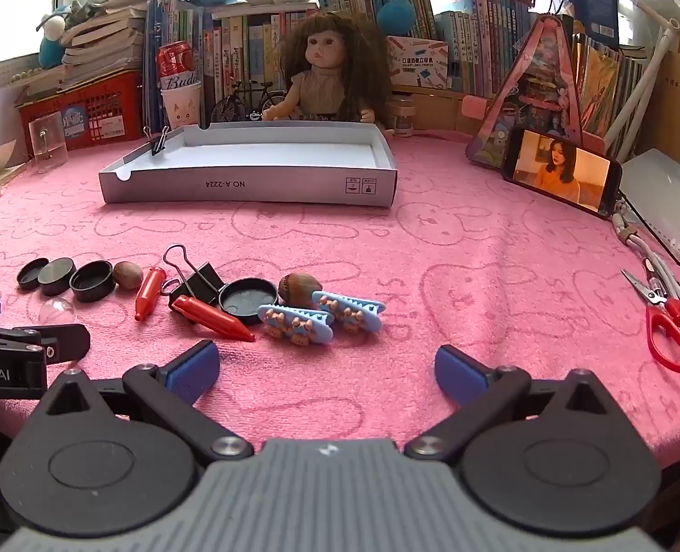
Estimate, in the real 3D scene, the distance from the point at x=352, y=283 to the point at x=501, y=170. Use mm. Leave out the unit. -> 328
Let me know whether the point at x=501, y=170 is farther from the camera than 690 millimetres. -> No.
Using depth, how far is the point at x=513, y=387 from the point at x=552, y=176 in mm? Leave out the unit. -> 411
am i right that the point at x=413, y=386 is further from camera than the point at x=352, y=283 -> No.
